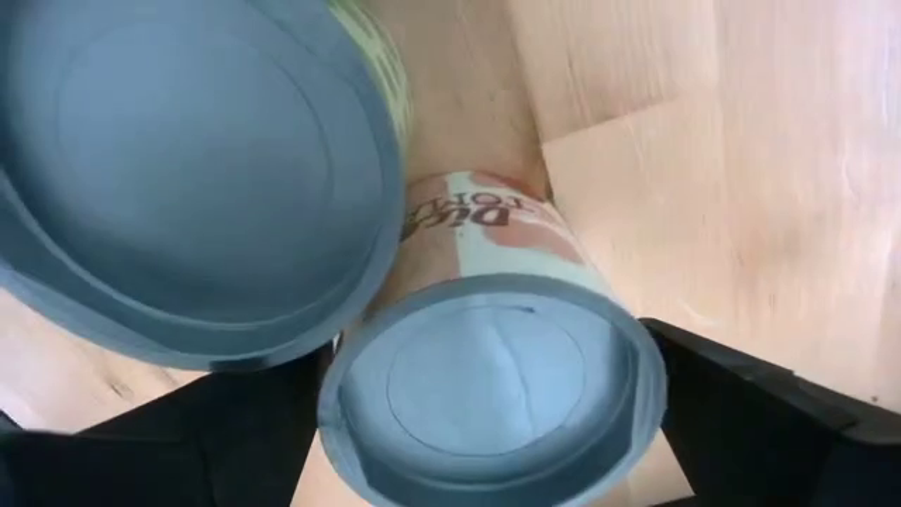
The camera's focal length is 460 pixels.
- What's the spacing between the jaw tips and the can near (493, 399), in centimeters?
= 2.2
